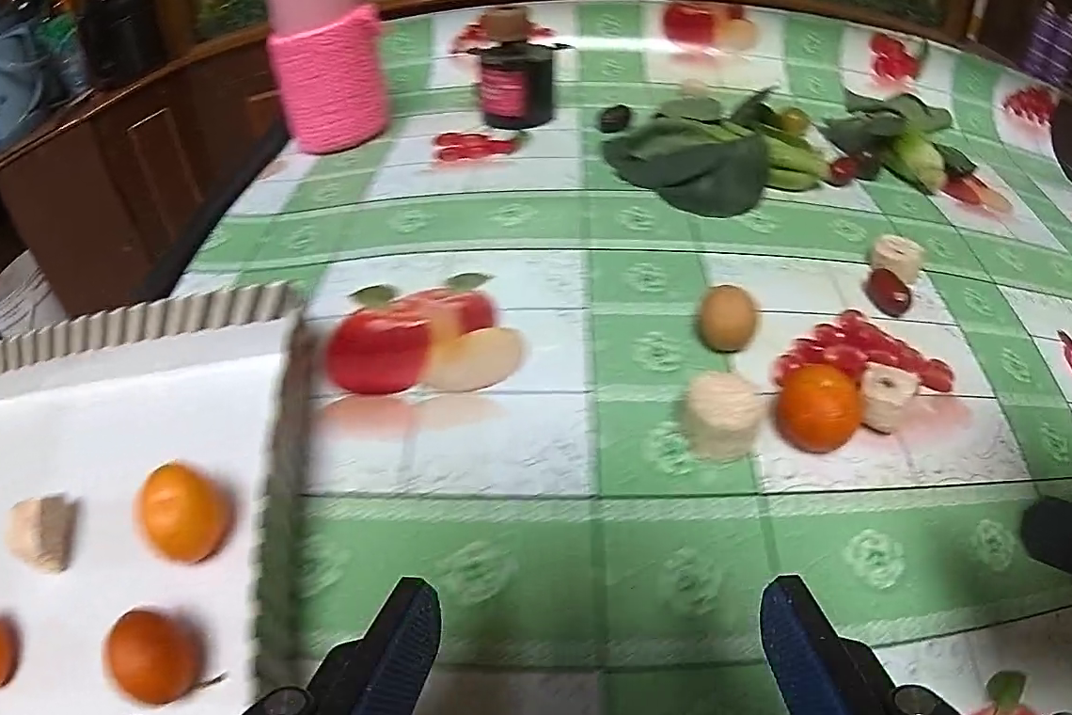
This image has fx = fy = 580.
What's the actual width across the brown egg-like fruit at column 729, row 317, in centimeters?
2.6 cm
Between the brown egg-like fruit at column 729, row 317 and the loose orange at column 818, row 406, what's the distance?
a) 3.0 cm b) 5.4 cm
b)
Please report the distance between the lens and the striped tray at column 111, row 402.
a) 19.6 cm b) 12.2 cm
a)
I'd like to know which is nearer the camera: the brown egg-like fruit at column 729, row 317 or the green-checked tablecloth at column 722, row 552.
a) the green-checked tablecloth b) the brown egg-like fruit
a)
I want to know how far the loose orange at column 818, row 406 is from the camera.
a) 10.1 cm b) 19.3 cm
b)
